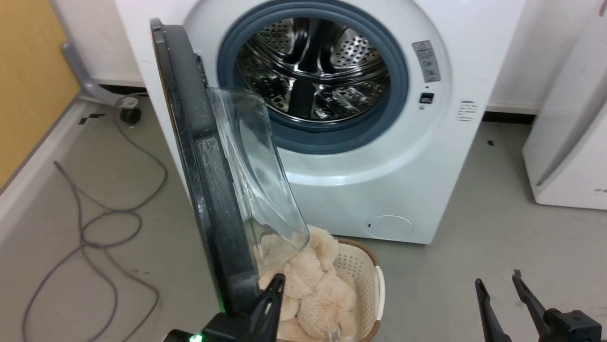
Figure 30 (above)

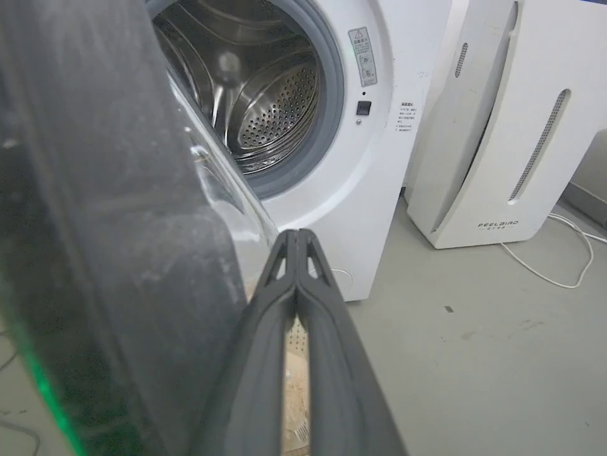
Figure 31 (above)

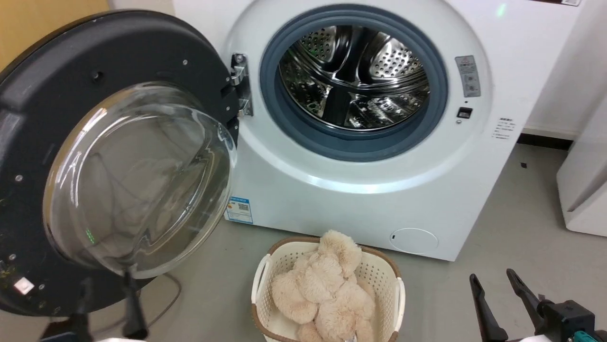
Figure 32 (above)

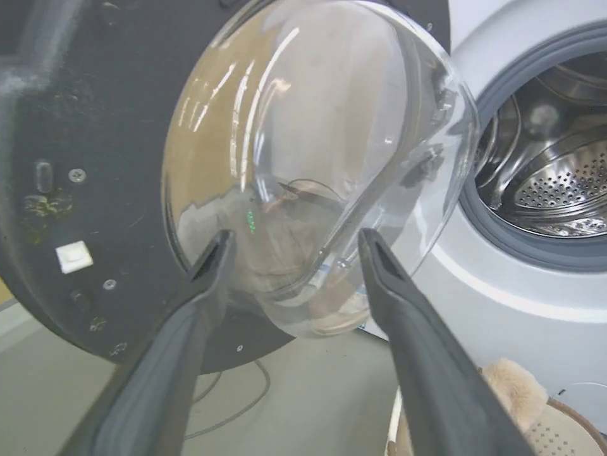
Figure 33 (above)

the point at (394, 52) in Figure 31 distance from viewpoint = 42.8 centimeters
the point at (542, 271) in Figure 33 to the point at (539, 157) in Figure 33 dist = 38.4 centimeters
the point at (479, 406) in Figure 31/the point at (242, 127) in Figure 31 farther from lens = the point at (242, 127) in Figure 31
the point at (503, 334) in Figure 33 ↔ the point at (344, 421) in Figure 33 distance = 33.1 centimeters
